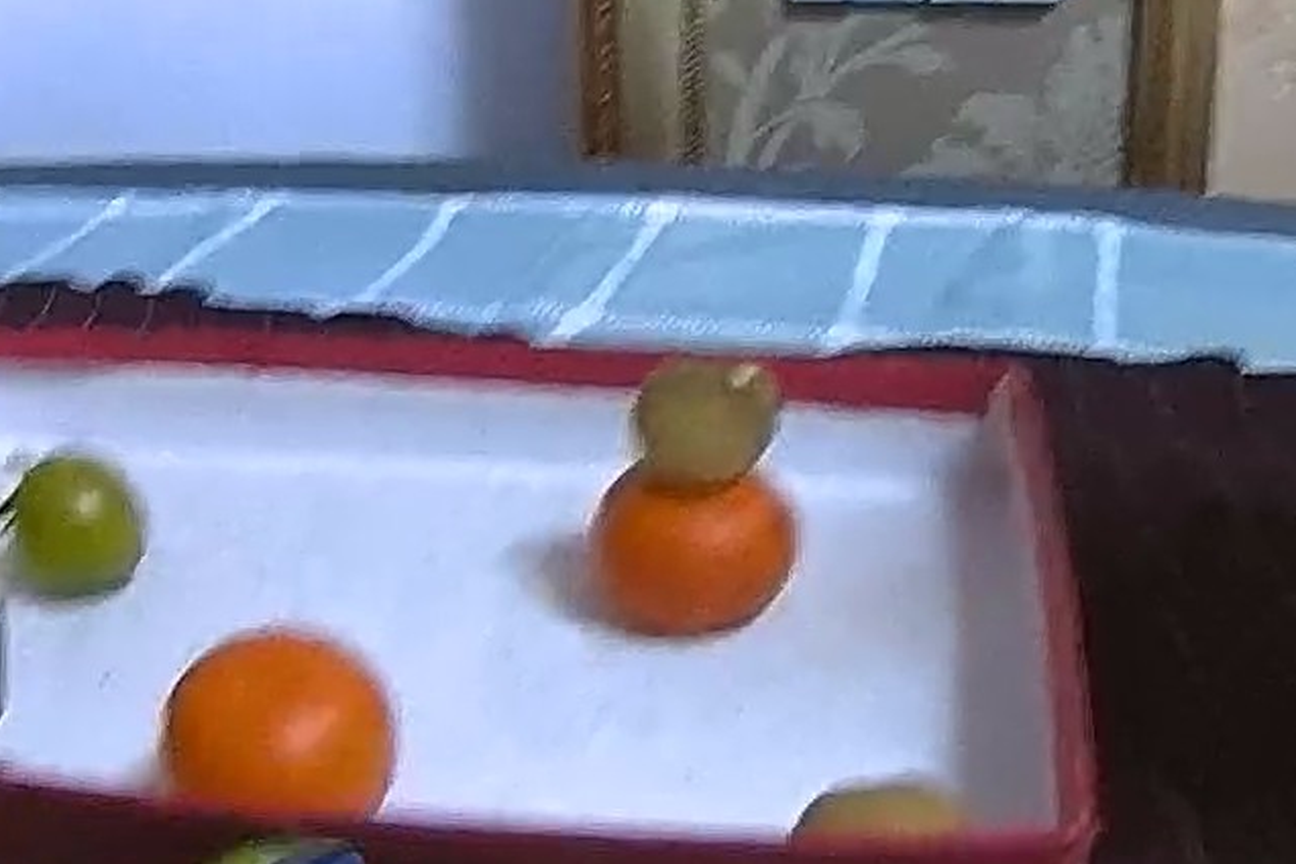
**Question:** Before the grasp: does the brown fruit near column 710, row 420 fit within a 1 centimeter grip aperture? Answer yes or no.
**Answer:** No

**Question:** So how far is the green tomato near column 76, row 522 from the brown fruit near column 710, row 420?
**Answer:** The distance is about 15 centimeters.

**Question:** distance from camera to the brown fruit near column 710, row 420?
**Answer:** Close to 31 centimeters.

